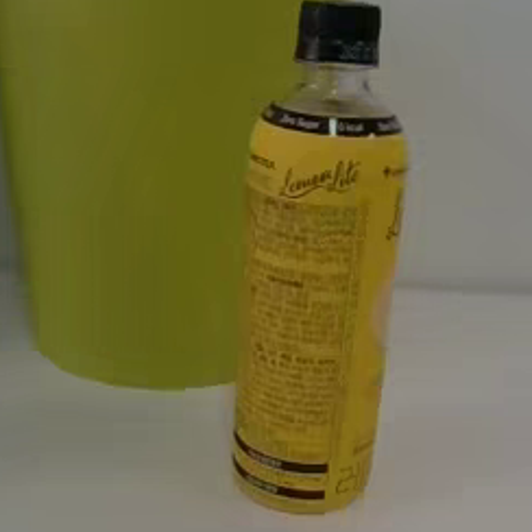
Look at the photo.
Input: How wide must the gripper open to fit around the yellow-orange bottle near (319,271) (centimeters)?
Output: Around 5.9 cm.
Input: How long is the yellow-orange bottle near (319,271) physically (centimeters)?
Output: Around 20.4 cm.
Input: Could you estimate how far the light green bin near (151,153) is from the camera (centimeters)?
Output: Around 40.4 cm.
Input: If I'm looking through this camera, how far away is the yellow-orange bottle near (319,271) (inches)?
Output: Around 12.6 in.
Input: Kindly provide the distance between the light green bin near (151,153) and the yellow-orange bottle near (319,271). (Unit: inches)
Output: Around 5.1 in.
